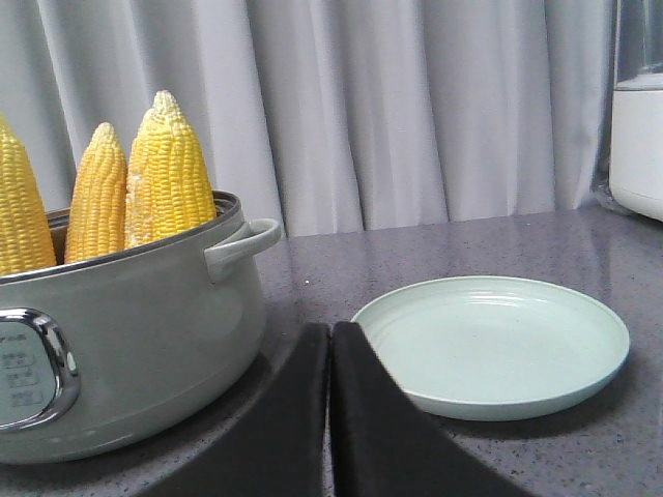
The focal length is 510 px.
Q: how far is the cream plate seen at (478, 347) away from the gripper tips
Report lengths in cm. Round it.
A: 31
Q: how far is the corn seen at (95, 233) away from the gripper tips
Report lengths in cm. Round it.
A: 39
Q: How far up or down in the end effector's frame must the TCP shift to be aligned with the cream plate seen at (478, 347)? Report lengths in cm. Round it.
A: 16 down
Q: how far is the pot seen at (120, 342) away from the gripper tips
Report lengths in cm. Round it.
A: 23
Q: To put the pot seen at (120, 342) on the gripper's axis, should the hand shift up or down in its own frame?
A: down
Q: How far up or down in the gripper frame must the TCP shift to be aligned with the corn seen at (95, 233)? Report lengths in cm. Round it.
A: 9 down
